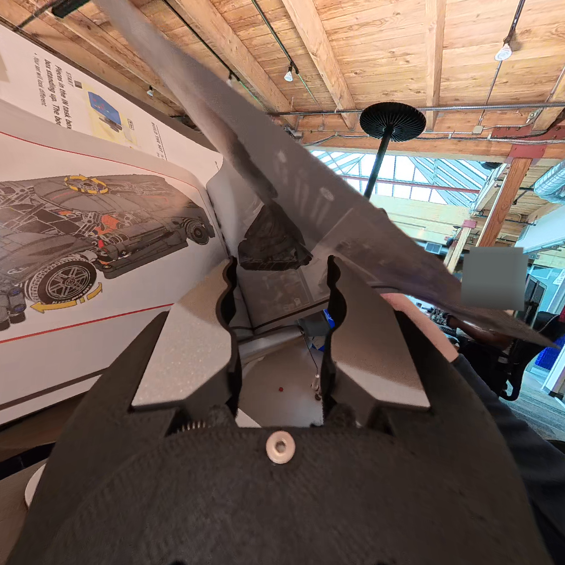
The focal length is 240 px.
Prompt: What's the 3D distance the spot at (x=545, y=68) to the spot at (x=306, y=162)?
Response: 4314 mm

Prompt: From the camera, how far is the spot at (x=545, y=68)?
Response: 2516 mm

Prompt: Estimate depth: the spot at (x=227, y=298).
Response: 100 mm

